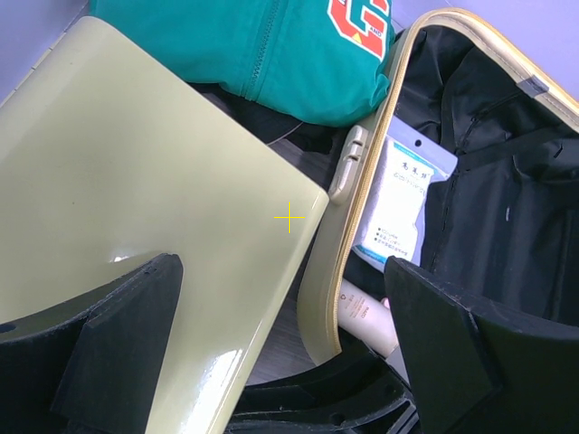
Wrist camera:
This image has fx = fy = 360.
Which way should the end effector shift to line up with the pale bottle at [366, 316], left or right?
Right.
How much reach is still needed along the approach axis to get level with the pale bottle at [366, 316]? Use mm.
63 mm.
